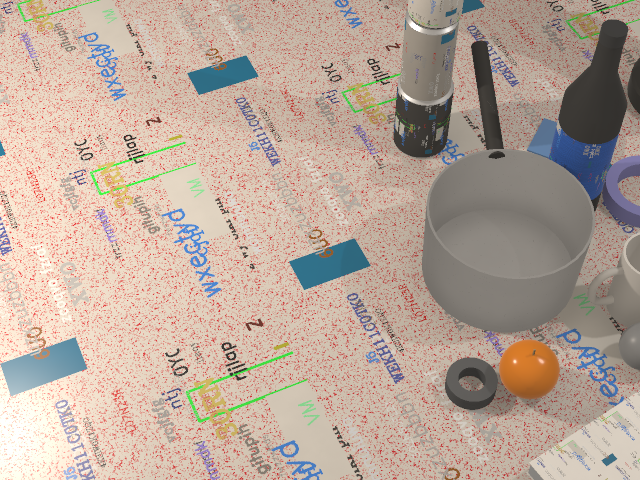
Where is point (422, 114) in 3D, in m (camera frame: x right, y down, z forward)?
(0.134, -0.164, 1.521)

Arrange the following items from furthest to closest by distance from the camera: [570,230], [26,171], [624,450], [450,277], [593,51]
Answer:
1. [593,51]
2. [26,171]
3. [570,230]
4. [450,277]
5. [624,450]

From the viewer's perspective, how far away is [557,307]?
1415 millimetres

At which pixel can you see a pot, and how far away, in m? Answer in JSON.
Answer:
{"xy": [504, 229], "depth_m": 1.512}

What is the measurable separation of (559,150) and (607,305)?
200 millimetres

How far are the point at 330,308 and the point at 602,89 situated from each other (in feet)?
1.367

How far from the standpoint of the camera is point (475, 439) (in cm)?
132.9

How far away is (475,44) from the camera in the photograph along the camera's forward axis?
1524 mm

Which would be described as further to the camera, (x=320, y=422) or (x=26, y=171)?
(x=26, y=171)

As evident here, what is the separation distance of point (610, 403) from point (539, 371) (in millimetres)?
109

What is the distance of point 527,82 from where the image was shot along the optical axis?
1.684m

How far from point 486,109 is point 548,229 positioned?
177 mm

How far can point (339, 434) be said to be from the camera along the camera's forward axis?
4.372 ft

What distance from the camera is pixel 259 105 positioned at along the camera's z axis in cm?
165.3

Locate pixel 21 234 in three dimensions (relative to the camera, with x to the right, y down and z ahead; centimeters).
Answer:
(-38.6, -0.7, 150.9)

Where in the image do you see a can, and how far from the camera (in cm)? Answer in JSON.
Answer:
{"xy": [427, 60], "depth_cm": 144.4}

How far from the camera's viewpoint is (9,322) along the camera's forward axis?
142.5 cm

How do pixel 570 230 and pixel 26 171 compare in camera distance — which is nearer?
pixel 570 230

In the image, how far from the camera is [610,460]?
4.219 ft
